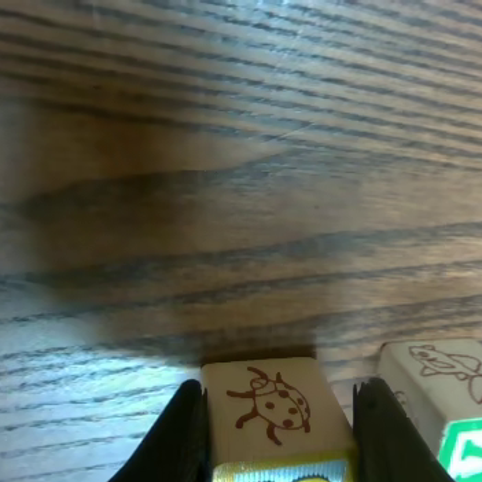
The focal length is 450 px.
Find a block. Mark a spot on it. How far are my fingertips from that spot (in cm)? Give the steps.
Where the fingertips would meet: pixel (272, 406), depth ≈ 9.5 cm
Block: pixel (282, 438), depth ≈ 8.3 cm
Ahead = object depth − fingertip depth = 8.3 − 9.5 = -1.2 cm
Right of the fingertips ≈ 0.2 cm
Down from the fingertips ≈ 0.2 cm
Straight-line distance = √(ahead² + right² + down²) = √((-1.2)² + 0.2² + 0.2²) = 1.2 cm
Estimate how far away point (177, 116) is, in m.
0.086
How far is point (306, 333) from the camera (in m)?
0.111
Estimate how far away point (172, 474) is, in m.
0.066
